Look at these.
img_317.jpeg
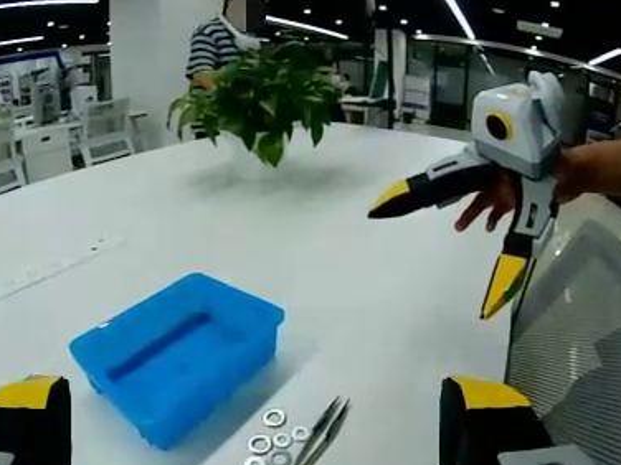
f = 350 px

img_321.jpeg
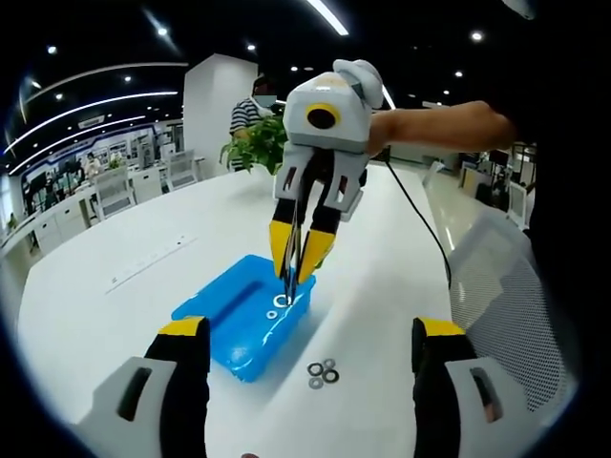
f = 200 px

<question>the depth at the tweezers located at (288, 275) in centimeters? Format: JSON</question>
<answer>{"value_cm": 17.2}</answer>
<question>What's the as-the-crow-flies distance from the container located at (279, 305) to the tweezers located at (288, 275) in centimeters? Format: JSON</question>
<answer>{"value_cm": 13.6}</answer>
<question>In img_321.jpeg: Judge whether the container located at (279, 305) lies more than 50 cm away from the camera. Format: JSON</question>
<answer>{"value": false}</answer>
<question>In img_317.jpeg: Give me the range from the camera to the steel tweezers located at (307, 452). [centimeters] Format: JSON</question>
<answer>{"value_cm": 23.5}</answer>
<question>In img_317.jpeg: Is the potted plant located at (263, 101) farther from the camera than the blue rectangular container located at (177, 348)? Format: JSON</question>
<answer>{"value": true}</answer>
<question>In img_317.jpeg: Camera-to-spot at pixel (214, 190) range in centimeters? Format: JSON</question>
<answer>{"value_cm": 78.4}</answer>
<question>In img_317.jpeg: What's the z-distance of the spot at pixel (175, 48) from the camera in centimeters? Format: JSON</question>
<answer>{"value_cm": 274.1}</answer>
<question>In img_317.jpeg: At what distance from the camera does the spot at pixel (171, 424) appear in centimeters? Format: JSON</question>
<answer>{"value_cm": 21.2}</answer>
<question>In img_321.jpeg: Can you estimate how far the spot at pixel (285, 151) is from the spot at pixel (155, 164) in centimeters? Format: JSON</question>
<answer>{"value_cm": 320.0}</answer>
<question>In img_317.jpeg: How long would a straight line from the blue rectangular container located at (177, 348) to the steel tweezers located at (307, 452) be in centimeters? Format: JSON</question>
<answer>{"value_cm": 17.1}</answer>
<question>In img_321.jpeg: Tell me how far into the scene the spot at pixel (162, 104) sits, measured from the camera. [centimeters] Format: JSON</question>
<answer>{"value_cm": 332.5}</answer>
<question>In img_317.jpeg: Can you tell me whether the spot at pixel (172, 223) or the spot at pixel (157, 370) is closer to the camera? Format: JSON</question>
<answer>{"value": "spot at pixel (157, 370)"}</answer>
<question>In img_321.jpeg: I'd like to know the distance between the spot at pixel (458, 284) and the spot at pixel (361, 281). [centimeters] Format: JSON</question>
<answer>{"value_cm": 22.8}</answer>
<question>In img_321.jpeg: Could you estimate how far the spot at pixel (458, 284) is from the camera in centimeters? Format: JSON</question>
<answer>{"value_cm": 33.4}</answer>
